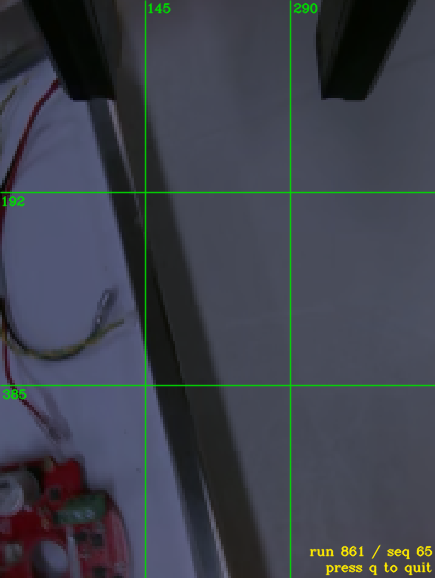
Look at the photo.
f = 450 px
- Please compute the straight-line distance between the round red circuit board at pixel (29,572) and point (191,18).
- Best guess: 283 mm.
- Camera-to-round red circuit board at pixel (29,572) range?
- 201 mm from the camera.
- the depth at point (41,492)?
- Estimated at 208 mm.
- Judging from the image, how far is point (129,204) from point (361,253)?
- It comes to 104 mm.
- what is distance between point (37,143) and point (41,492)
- roughly 182 mm
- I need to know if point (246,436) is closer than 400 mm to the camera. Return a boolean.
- True
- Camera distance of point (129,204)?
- About 205 mm.
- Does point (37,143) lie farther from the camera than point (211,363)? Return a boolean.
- True
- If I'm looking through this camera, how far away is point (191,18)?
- Roughly 235 mm from the viewpoint.
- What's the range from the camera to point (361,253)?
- About 191 mm from the camera.
